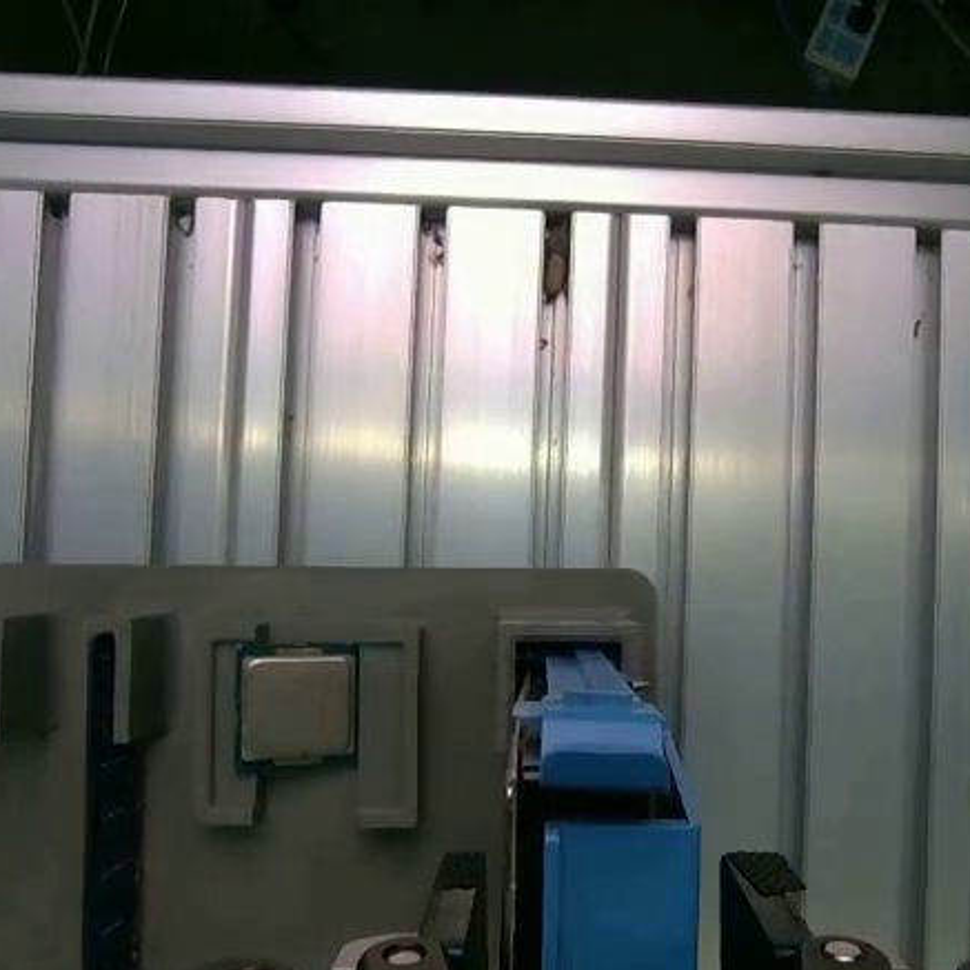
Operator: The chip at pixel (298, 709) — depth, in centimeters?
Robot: 25.7 centimeters
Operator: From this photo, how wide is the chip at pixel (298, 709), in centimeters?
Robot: 3.2 centimeters
